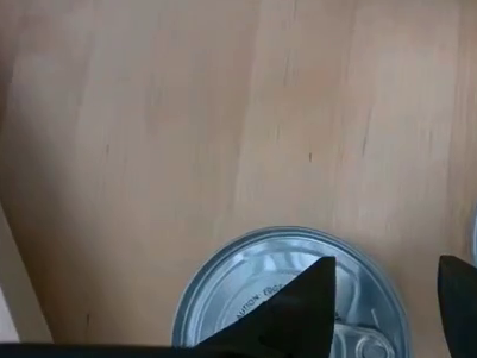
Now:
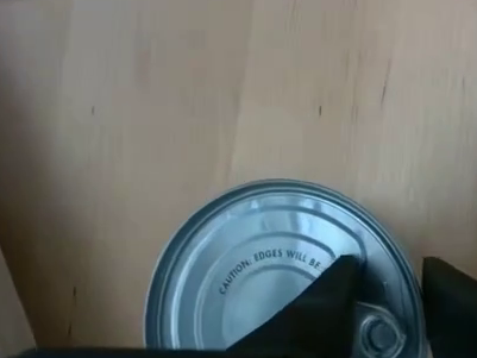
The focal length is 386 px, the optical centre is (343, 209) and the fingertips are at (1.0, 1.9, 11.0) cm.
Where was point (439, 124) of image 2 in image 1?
[410, 168]
